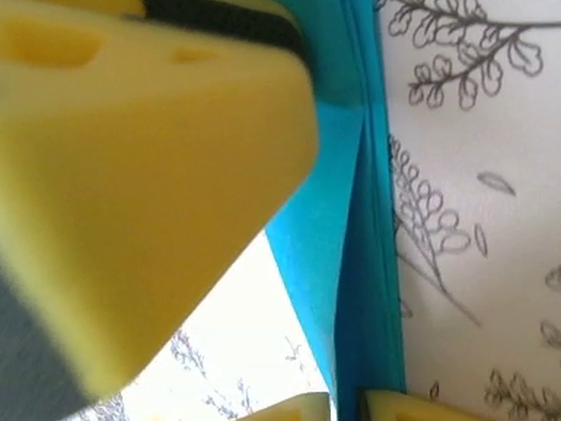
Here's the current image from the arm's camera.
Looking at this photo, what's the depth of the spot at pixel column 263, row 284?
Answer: 4.5 in from the camera.
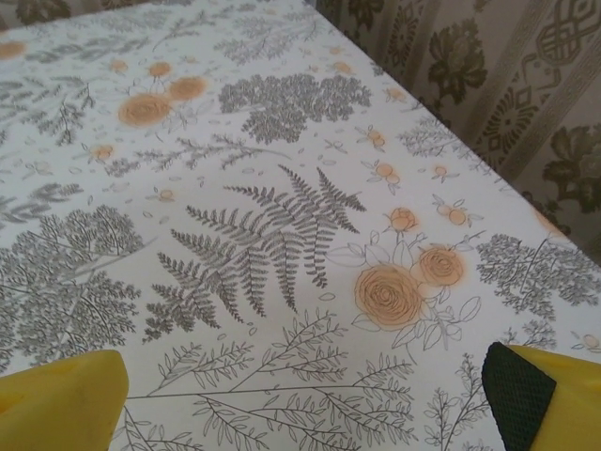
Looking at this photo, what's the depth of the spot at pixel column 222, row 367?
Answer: 7.5 in from the camera.
